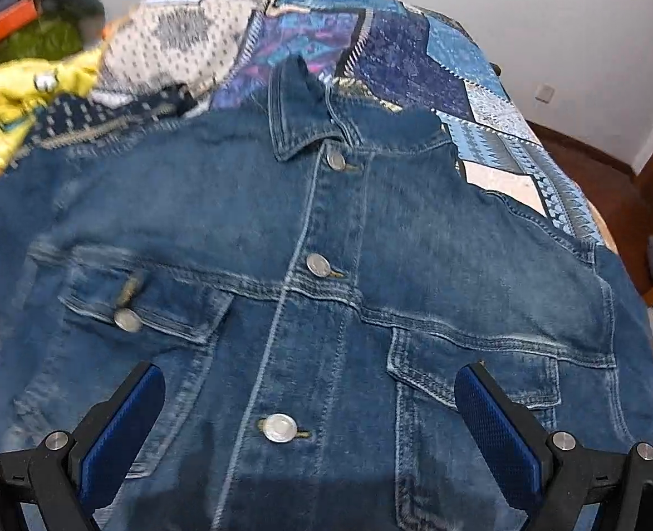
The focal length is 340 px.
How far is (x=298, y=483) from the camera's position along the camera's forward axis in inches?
5.43

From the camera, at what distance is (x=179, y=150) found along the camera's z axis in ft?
0.899

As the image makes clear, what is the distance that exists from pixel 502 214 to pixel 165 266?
284 mm

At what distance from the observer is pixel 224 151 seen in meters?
0.273

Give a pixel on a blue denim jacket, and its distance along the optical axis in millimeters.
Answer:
(318, 293), 208 millimeters

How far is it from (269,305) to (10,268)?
0.237 meters

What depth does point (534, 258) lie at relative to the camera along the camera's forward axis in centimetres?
25.7

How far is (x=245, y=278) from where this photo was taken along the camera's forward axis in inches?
8.25

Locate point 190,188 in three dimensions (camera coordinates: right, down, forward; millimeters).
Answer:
(-106, -61, 250)

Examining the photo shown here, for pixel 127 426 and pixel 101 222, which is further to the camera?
pixel 101 222

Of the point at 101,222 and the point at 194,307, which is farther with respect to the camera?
the point at 101,222

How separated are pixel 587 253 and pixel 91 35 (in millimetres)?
1950

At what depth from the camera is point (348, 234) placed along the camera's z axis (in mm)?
240

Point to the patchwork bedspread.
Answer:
(407, 48)

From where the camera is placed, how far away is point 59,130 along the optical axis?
1.011 feet

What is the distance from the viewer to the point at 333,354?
18.8 cm

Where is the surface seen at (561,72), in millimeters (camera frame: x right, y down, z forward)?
(1138, -916, 1157)

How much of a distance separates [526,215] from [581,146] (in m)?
1.824

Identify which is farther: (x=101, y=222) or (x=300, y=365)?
(x=101, y=222)
